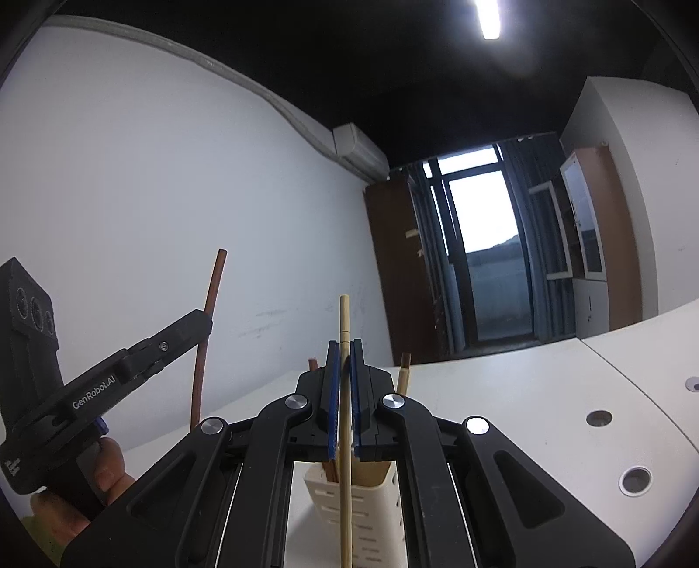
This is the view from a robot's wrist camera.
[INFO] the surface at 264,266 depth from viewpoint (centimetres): 118
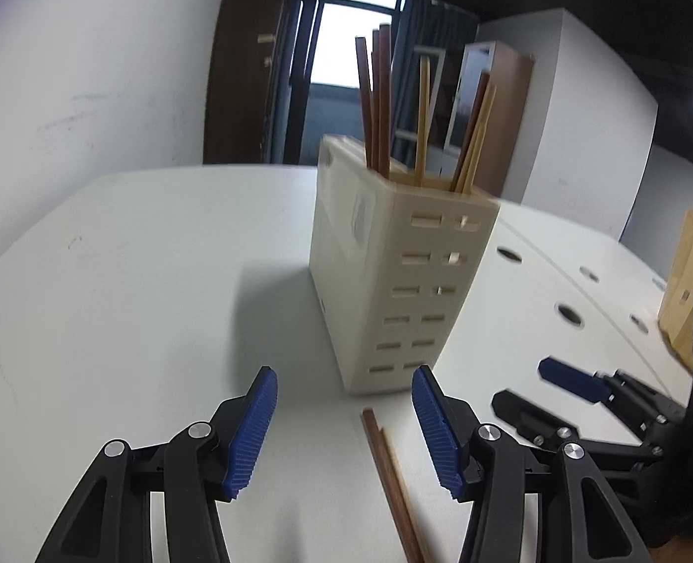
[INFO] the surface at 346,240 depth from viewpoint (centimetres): 21
